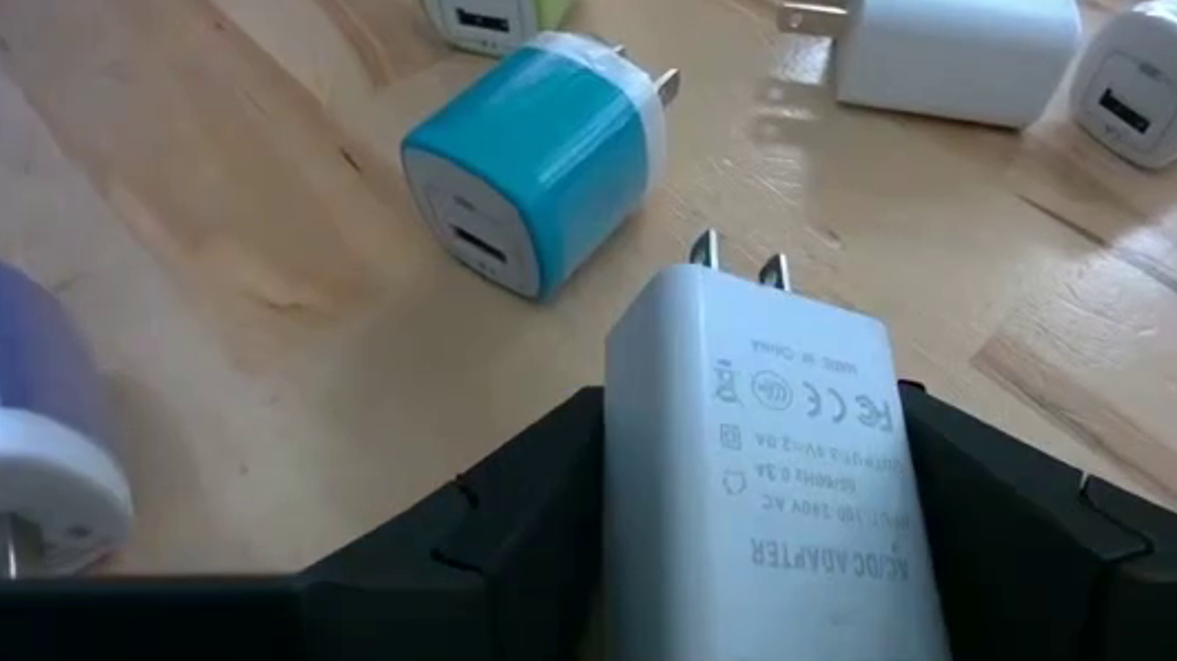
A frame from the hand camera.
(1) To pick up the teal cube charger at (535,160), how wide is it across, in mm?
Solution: 44 mm
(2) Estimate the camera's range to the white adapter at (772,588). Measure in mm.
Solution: 79 mm
